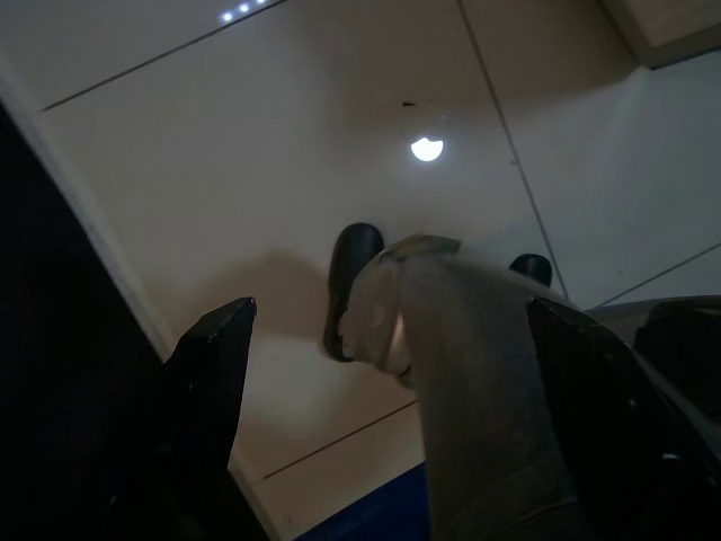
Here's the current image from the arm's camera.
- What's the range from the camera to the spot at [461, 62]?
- The spot at [461, 62] has a depth from the camera of 60.8 cm.
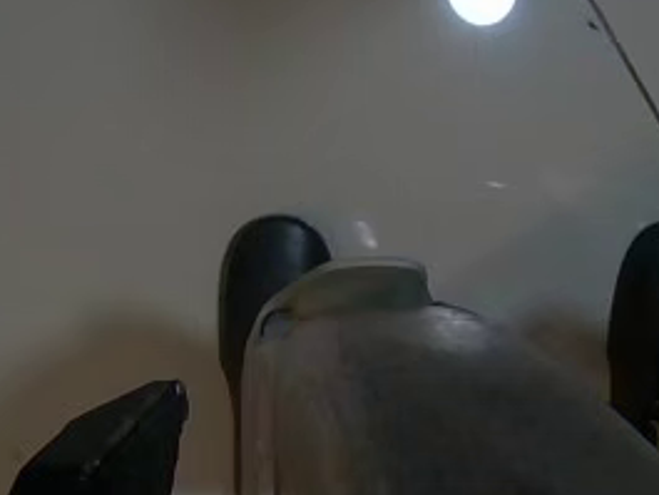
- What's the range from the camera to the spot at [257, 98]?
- The spot at [257, 98] has a depth from the camera of 60.7 cm.
